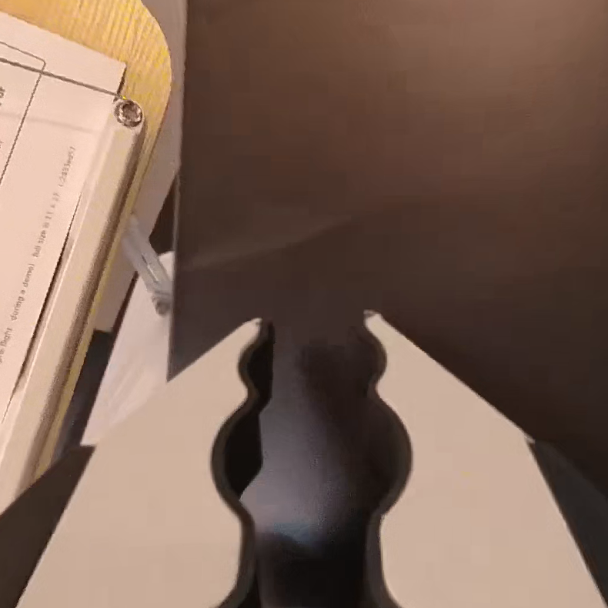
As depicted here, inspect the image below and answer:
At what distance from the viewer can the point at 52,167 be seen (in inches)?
11.34

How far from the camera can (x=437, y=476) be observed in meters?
0.085

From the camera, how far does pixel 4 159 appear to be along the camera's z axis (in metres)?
0.283

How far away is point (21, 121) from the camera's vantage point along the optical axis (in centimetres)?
29.0

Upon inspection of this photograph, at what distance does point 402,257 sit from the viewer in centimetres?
16.2

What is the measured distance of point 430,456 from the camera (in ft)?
0.292
